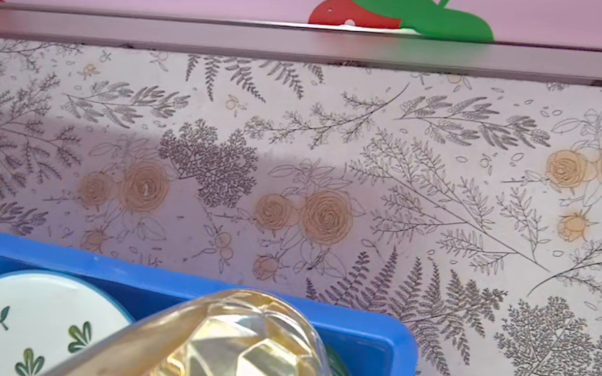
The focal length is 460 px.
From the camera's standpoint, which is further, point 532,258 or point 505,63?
point 505,63

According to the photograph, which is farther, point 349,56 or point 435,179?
point 349,56

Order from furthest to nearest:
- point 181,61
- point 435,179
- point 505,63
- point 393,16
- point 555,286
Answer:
point 181,61, point 393,16, point 505,63, point 435,179, point 555,286

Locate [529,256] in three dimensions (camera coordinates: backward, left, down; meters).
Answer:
(-0.304, -0.161, 0.045)

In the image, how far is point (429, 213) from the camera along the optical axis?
328 millimetres

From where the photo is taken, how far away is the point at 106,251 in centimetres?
37.3

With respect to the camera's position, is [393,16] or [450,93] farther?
[393,16]

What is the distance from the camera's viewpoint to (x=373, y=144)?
353 millimetres

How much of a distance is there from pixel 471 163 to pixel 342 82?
0.378 feet

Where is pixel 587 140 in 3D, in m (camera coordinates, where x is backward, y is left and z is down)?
(-0.320, -0.207, -0.032)

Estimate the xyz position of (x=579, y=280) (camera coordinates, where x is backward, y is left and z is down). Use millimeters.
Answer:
(-292, -192, 59)

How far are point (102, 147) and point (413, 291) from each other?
27.2cm

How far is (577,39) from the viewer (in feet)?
1.16

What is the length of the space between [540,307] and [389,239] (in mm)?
114

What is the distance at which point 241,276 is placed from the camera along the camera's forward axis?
34.4cm

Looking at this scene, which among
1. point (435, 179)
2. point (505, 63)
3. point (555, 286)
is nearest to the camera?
point (555, 286)

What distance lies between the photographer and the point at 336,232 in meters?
0.34

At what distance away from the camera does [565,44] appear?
14.13 inches

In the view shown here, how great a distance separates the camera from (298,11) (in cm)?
40.2

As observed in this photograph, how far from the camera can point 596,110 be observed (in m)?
0.32

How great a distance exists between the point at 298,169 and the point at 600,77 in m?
0.23

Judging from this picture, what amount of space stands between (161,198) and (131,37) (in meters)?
0.14

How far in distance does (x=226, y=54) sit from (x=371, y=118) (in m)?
0.13
